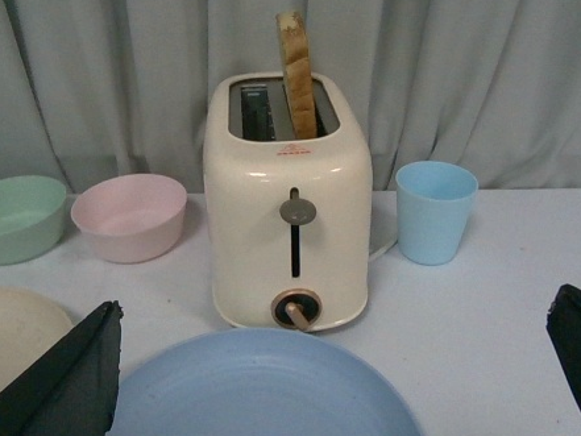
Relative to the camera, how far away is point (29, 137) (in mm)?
576

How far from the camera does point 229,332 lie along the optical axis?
419 mm

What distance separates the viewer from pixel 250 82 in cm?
51.9

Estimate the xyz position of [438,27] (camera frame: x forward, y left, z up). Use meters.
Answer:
(0.507, -0.144, 0.187)

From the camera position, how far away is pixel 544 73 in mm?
556

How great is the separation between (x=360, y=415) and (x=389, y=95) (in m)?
0.335

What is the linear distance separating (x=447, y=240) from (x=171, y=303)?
26.8 cm

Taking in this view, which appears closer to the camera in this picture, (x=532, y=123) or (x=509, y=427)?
(x=509, y=427)

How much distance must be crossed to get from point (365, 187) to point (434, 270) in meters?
0.180

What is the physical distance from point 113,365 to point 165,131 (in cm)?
49.8

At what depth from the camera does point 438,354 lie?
0.439 meters

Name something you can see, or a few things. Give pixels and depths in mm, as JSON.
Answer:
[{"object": "light blue plate", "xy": [261, 419], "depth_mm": 380}]

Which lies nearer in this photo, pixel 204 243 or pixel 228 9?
pixel 228 9

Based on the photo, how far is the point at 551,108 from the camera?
0.589 meters

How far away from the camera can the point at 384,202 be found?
24.96 inches

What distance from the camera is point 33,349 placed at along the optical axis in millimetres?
431

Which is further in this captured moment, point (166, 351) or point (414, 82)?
point (414, 82)

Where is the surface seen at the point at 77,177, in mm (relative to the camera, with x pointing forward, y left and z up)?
(623, 258, 50)
